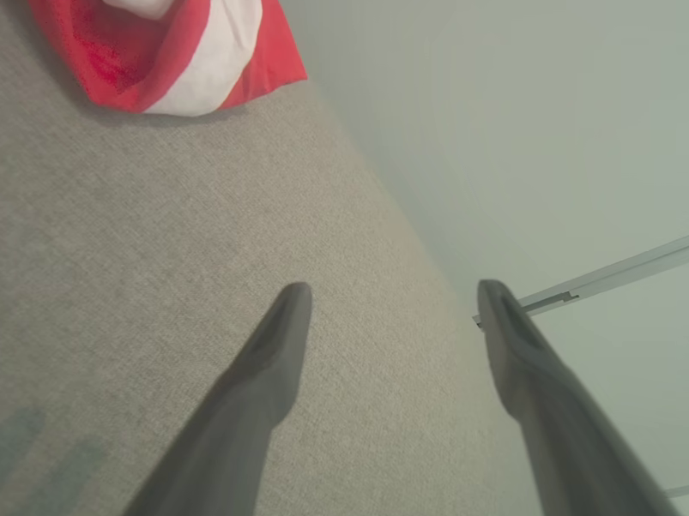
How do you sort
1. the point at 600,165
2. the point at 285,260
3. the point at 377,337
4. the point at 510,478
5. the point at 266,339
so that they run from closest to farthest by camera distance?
the point at 266,339 < the point at 285,260 < the point at 377,337 < the point at 510,478 < the point at 600,165

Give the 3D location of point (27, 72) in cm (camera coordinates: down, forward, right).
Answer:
(-7.2, 17.7, -12.3)

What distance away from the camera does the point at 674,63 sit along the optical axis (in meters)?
0.59

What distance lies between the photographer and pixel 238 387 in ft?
0.25

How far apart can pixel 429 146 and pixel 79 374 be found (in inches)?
27.39

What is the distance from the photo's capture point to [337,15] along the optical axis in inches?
26.41

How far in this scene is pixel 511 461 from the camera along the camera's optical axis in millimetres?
433

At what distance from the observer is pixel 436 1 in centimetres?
62.9

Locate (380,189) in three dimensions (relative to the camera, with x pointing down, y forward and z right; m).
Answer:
(-0.072, 0.450, 0.038)

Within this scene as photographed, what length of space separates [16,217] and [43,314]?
35 mm

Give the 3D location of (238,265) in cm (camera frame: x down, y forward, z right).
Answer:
(0.4, 22.3, -5.3)

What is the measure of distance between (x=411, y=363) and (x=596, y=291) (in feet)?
2.39

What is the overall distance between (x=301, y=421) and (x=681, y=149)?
801 mm

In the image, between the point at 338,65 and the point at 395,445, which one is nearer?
the point at 395,445

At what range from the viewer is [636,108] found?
0.64m

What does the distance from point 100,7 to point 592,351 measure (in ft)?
3.61

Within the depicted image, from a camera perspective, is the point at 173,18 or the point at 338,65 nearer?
the point at 173,18

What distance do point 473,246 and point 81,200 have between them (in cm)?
77.7

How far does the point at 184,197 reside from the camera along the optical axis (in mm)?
214

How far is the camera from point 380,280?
13.53 inches

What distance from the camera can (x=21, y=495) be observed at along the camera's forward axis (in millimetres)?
133

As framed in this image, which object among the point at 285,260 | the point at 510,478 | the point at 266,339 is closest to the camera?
the point at 266,339

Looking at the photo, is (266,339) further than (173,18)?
No
